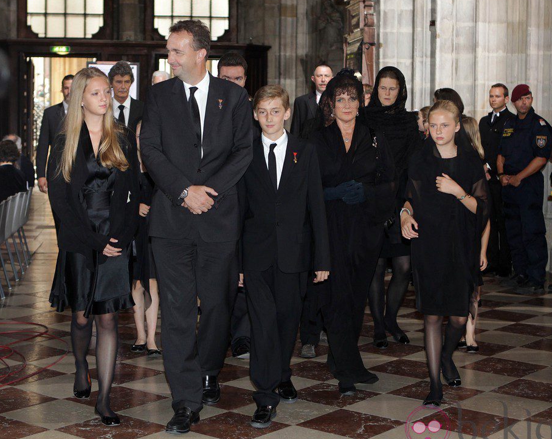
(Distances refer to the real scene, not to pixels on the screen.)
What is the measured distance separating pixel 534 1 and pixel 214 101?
21.4ft

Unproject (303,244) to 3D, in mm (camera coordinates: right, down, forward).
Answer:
(150, 135, 4747)

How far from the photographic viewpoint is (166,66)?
825 inches

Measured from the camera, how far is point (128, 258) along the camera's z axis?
4.71 m

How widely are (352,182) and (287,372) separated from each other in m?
1.19

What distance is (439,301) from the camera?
16.1ft

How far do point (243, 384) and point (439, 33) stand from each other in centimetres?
577

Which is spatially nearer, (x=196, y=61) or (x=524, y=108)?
(x=196, y=61)

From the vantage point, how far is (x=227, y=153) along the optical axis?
180 inches

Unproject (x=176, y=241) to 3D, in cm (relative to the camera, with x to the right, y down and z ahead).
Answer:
(-50, 11, 444)

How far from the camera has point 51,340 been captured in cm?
654

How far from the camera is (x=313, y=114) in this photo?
7.14 m

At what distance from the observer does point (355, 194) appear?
5250mm

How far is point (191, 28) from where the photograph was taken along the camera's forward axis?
4.48 metres

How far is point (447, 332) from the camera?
5147 mm

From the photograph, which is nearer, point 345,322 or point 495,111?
point 345,322

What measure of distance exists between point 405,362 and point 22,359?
257 centimetres

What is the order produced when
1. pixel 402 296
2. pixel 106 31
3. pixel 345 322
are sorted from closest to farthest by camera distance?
pixel 345 322 → pixel 402 296 → pixel 106 31

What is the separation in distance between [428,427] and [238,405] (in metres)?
1.05

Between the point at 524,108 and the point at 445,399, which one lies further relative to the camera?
the point at 524,108

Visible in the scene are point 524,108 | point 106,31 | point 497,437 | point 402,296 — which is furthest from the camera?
point 106,31

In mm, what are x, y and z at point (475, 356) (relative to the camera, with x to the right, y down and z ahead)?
(1371, 939, 6023)

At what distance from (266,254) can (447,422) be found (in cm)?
128
